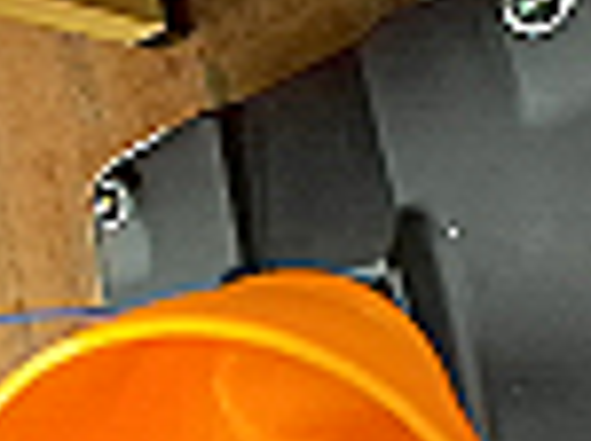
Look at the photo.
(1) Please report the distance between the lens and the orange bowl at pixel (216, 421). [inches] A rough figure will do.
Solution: Its depth is about 7 in.
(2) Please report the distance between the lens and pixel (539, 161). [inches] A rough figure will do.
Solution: Its depth is about 22 in.
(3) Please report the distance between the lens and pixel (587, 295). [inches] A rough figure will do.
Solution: Its depth is about 21 in.
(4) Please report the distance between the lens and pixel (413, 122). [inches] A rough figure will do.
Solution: Its depth is about 24 in.
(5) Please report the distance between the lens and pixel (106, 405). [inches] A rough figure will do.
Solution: Its depth is about 6 in.
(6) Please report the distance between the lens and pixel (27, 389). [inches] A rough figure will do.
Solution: Its depth is about 5 in.
